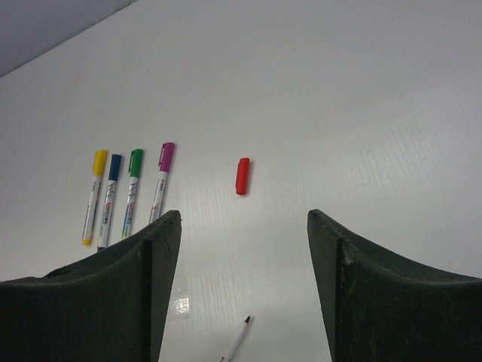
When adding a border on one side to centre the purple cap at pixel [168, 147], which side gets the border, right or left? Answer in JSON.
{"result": "left"}
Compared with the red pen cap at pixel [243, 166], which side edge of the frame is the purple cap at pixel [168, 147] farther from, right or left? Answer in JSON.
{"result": "right"}
